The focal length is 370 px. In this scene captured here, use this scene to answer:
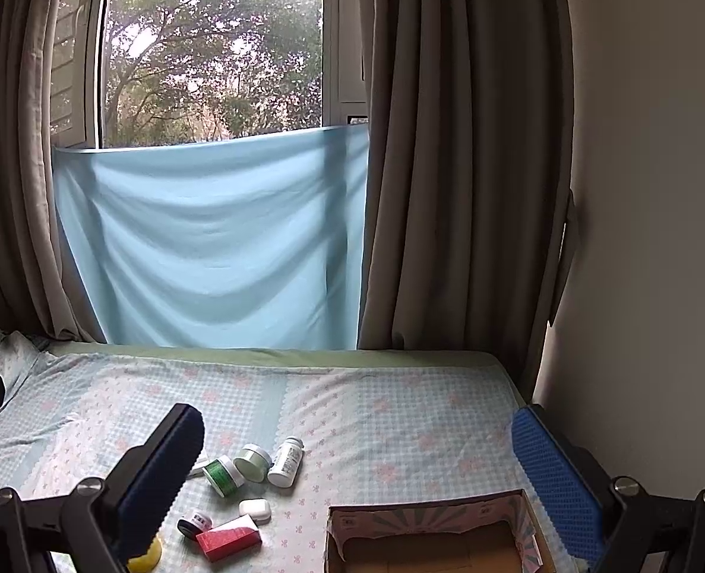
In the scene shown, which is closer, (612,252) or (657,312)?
(657,312)

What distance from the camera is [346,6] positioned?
870mm

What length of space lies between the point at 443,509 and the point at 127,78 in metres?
1.54

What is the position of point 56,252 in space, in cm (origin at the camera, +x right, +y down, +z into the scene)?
(-103.7, -13.6, 96.0)

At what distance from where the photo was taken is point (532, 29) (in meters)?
0.69

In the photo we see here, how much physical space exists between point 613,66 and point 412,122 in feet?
1.74

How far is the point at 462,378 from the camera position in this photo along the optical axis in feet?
2.96

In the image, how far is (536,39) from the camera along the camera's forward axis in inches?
27.23

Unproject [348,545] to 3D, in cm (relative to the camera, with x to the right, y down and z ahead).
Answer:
(-0.8, 42.6, 49.2)

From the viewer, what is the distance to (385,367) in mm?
948

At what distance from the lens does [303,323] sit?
50.03 inches

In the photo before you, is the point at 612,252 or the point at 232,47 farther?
the point at 232,47

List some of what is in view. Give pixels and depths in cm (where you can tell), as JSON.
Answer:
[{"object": "tape roll", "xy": [147, 560]}, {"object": "empty cardboard box", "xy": [436, 552], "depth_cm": 47.1}]

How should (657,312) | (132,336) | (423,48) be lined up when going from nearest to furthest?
(657,312) < (423,48) < (132,336)

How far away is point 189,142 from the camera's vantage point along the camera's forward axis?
1.07 metres

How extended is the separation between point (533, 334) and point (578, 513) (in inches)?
39.72

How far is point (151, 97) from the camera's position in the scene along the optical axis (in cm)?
100.2

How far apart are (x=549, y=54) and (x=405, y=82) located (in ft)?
1.34
